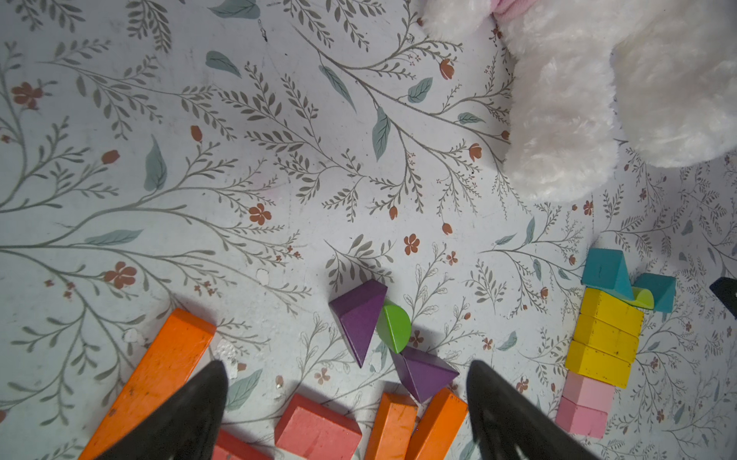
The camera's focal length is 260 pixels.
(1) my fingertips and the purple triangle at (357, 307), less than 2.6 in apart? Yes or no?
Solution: No
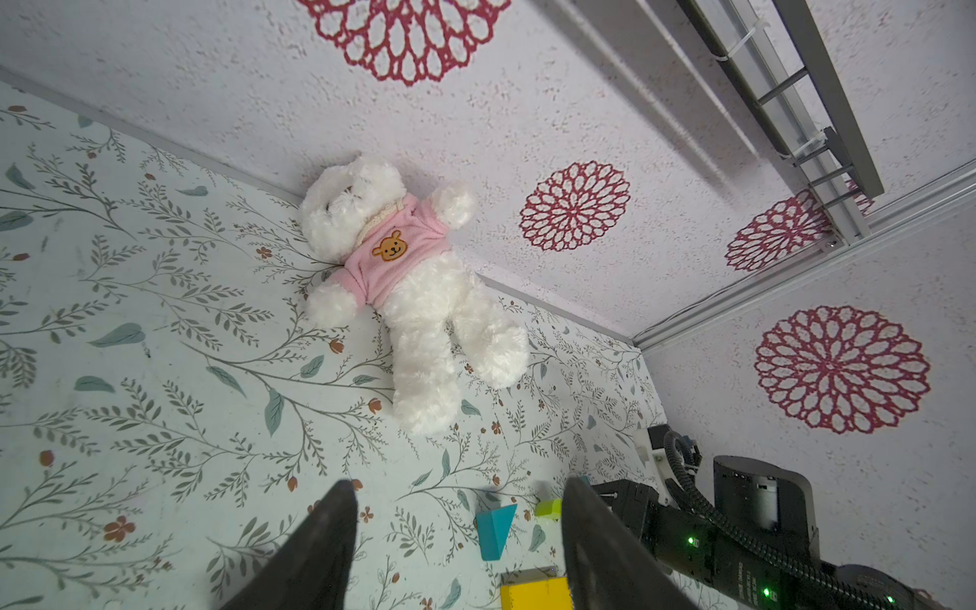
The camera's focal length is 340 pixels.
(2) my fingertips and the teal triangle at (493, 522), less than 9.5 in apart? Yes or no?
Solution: No
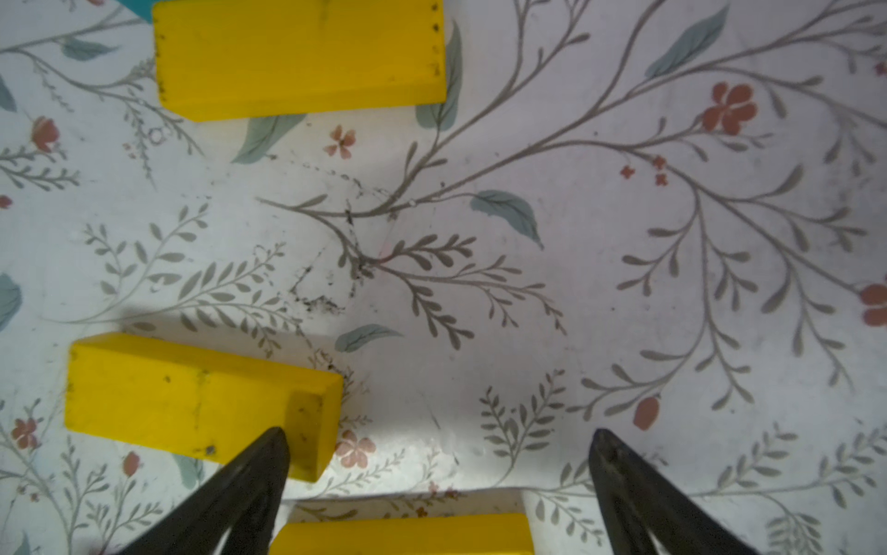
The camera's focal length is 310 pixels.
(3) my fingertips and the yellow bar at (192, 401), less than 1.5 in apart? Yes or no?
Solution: No
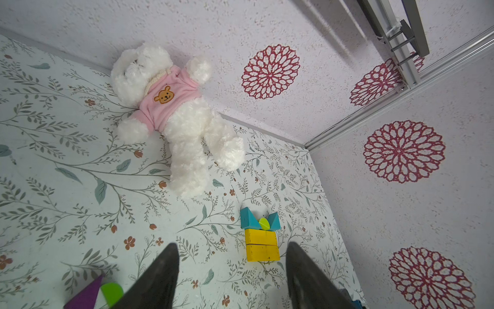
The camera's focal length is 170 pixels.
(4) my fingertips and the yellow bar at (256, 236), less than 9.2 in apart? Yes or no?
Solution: No
